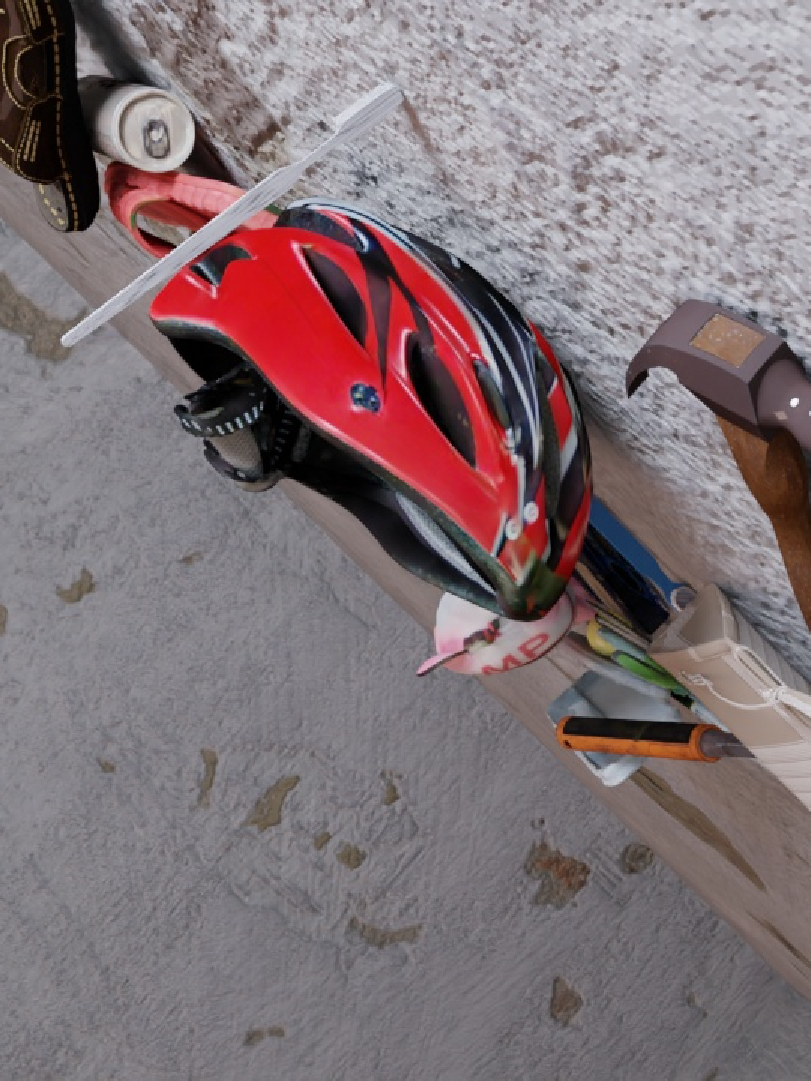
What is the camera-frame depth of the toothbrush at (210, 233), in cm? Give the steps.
Edges: (72, 346), (397, 89)
Real span parallel to the image plane ~ 17.7 cm
Span in the image = sqrt((397 - 72)**2 + (346 - 89)**2) = 414 px
Focal length ~ 1380 px
Depth = focal length * real span / span in the image = 1380 * 17.7 / 414 = 59.0 cm
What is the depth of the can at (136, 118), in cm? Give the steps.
Edges: (87, 123), (195, 124)
Real span parallel to the image plane ~ 7.4 cm
Span in the image = sqrt((195 - 87)**2 + (124 - 123)**2) = 108 px
Depth = focal length * real span / span in the image = 1380 * 7.4 / 108 = 94.6 cm
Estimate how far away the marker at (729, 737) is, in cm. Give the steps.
Edges: (693, 702), (764, 767)
Real span parallel to the image plane ~ 8.4 cm
Span in the image = sqrt((764 - 693)**2 + (767 - 702)**2) = 96 px
Depth = focal length * real span / span in the image = 1380 * 8.4 / 96 = 120.8 cm
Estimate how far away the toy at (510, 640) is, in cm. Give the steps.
Edges: (433, 635), (591, 618)
Real span parallel to the image plane ~ 13.0 cm
Span in the image = sqrt((591 - 433)**2 + (635 - 618)**2) = 159 px
Depth = focal length * real span / span in the image = 1380 * 13.0 / 159 = 112.8 cm
